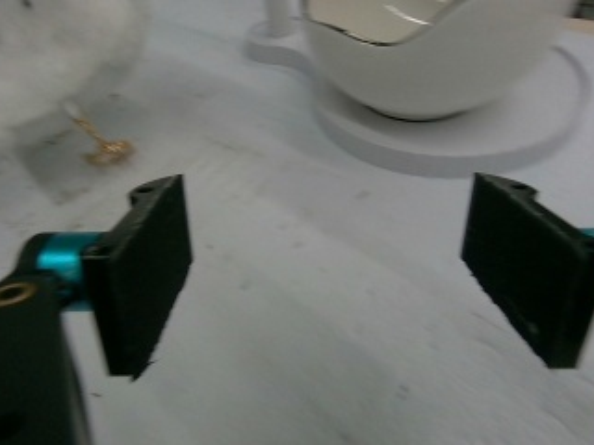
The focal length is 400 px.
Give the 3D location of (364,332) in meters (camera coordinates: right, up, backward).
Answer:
(0.027, -0.044, -0.162)

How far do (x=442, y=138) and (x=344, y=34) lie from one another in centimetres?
7.7

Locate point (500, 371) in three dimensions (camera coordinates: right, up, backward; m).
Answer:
(0.074, -0.055, -0.147)

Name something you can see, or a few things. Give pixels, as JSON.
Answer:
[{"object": "thin gold chain", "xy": [101, 139]}]

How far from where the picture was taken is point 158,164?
0.824 ft

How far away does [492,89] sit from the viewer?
0.196 m

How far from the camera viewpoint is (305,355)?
0.519 ft

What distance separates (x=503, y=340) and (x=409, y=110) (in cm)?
11.9

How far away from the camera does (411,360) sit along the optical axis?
0.153 metres

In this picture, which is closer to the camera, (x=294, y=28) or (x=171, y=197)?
(x=171, y=197)

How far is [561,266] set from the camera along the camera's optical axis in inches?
3.08

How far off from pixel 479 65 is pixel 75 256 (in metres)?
0.176

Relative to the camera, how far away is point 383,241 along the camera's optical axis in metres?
0.192

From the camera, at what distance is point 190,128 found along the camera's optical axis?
0.896 ft

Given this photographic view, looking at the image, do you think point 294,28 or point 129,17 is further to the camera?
point 294,28

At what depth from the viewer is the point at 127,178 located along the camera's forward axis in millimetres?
244

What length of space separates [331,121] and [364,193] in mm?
55

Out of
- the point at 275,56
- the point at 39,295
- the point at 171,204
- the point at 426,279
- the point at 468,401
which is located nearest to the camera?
the point at 39,295
